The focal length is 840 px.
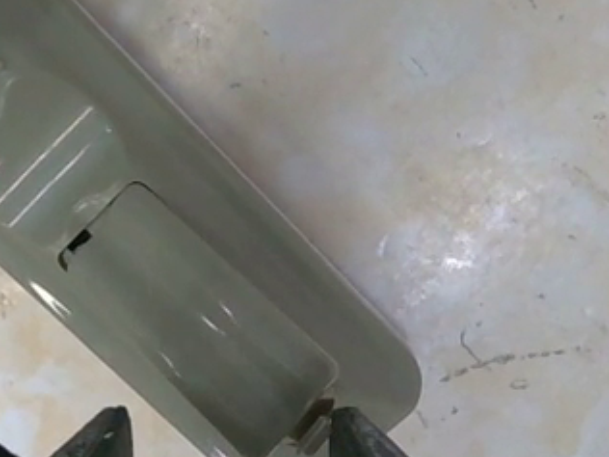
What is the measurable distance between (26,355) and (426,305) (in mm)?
95

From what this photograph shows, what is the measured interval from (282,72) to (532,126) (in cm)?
5.4

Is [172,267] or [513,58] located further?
[513,58]

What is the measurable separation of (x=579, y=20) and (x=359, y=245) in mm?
64

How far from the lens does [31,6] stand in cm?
15.9

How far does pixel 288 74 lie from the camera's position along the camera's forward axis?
17.8 cm

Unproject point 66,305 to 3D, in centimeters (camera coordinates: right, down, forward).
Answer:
(-4.9, 1.6, 16.9)

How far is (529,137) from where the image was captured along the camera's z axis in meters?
0.183

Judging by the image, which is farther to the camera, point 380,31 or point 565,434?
point 565,434

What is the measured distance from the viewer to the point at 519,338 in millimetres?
194

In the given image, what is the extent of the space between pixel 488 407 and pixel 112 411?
0.098 meters

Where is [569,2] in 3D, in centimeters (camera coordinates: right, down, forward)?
(5.3, -4.5, 17.7)

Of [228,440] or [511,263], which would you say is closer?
[228,440]

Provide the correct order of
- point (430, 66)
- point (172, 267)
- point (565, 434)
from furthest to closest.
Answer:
point (565, 434), point (430, 66), point (172, 267)

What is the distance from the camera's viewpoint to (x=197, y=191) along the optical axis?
0.542 ft

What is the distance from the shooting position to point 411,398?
0.187m

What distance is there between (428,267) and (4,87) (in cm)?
9.7

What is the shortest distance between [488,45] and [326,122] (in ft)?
0.120

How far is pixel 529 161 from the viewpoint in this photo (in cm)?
18.4

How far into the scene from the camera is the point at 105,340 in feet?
0.552

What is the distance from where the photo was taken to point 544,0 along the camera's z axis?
17.6 centimetres

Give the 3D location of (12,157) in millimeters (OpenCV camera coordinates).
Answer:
(-56, -14, 158)

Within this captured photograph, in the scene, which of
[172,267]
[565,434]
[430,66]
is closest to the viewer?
[172,267]
